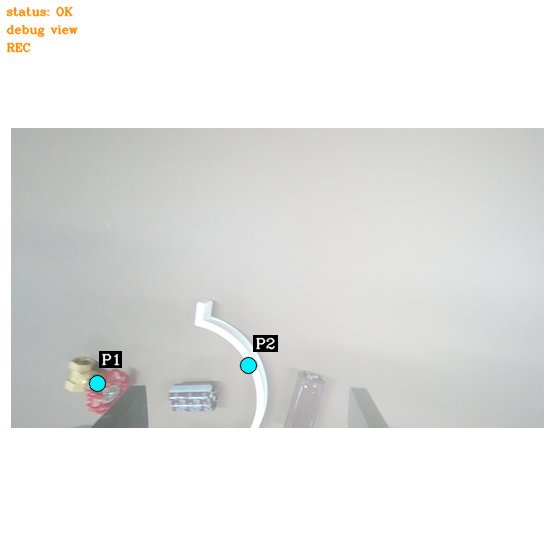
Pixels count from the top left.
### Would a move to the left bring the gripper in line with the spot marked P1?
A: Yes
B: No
A

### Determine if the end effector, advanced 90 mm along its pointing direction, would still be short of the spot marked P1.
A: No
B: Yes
B

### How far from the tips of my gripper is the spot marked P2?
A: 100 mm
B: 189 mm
B

